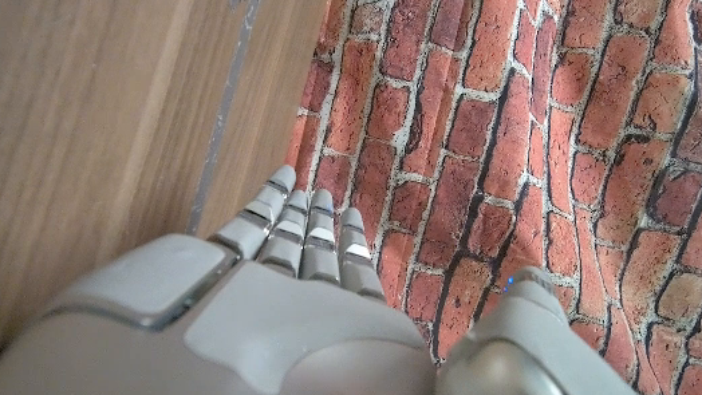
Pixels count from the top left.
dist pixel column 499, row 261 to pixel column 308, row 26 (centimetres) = 46
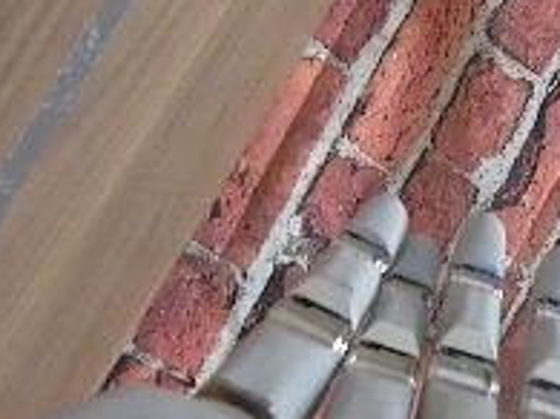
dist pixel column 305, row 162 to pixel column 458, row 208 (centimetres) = 14
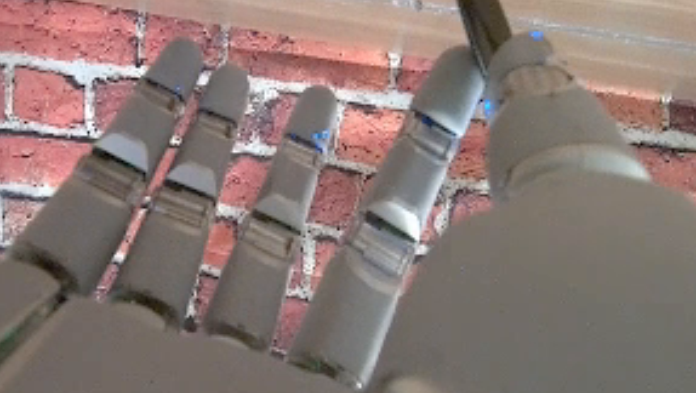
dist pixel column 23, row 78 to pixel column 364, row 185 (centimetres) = 41
